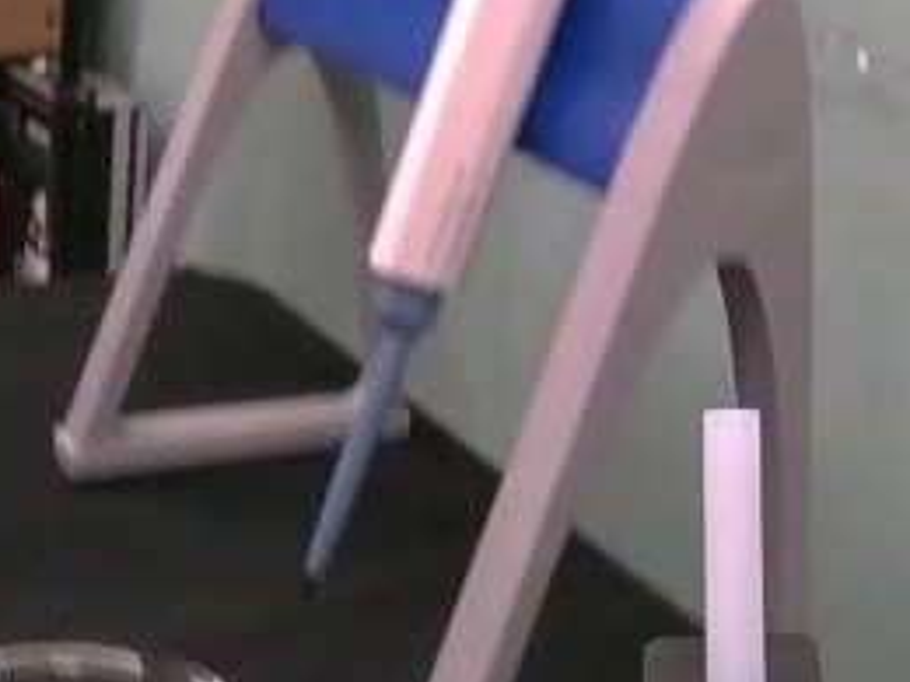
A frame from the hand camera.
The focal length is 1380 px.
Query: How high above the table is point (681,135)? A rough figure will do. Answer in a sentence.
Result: It's 0.23m up.
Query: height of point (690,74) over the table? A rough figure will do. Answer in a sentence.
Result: It's 0.25m up.
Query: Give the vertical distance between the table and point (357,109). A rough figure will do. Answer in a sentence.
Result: It's 0.17m up.
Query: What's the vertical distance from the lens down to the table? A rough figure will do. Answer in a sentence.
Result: It's 0.32m up.
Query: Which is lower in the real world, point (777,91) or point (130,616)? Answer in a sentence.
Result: It's point (130,616).
